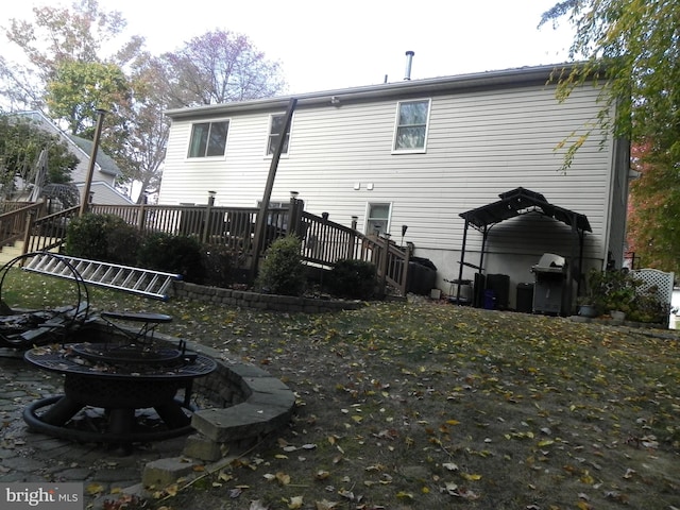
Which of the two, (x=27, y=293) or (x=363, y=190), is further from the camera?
(x=363, y=190)

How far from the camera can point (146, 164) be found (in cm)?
3603

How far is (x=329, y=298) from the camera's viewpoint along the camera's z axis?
8.62 metres

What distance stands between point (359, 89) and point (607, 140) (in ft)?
22.1

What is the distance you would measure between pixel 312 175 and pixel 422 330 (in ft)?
28.9

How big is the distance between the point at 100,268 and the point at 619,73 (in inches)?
370

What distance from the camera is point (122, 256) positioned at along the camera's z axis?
9.30 metres

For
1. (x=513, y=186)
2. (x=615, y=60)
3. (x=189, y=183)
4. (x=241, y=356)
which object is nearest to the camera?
(x=241, y=356)

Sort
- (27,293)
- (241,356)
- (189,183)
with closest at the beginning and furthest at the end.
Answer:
(241,356)
(27,293)
(189,183)

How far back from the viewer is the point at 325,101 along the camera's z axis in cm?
1409

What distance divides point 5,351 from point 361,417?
4.07 m

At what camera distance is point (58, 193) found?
1716cm

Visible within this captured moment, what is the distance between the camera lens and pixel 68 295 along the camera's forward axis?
7598 mm

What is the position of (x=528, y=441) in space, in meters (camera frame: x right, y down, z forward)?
(1.30, 1.29, 3.07)

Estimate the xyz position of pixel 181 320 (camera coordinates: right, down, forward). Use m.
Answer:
(-2.28, 0.94, 6.37)

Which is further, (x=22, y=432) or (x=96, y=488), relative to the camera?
(x=22, y=432)

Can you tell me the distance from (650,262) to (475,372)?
19.2 metres

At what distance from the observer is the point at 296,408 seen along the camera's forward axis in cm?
343

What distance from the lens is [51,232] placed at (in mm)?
11945

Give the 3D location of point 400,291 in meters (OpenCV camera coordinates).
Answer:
(1.31, 0.80, 9.71)

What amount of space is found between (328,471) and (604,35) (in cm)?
656

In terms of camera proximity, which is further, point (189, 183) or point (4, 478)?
point (189, 183)

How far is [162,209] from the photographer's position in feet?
33.1
